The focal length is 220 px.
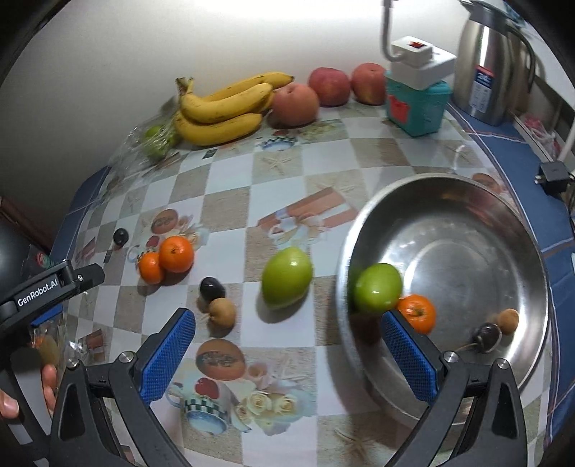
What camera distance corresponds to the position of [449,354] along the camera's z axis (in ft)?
0.200

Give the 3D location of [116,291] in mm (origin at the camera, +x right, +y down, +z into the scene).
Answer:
(-244, 64, 243)

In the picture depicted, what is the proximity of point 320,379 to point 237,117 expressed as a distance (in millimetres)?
358

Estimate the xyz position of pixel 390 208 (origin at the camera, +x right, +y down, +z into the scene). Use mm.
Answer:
(95, -35, 183)

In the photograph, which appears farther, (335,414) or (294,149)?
(294,149)

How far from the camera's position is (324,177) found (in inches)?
9.51

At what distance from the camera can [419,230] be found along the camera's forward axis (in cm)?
18.9

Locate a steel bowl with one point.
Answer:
(503, 230)

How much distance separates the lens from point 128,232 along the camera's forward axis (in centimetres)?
28.9

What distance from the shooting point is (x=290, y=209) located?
232 mm

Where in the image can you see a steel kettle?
[492, 68]

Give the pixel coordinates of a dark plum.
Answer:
[487,336]

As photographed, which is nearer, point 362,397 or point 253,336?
point 362,397

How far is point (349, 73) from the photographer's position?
310mm

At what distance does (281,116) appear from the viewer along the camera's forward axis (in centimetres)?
28.4

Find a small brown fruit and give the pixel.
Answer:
(509, 320)

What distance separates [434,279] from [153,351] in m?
0.211

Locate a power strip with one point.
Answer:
(420,69)

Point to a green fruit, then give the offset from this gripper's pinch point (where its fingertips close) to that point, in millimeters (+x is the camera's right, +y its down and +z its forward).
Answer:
(377, 287), offset (60, -9, 7)

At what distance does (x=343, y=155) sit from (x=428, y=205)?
0.399ft

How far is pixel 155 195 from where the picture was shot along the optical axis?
0.307 metres

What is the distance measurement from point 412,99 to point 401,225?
17.3 centimetres

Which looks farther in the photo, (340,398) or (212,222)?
(212,222)
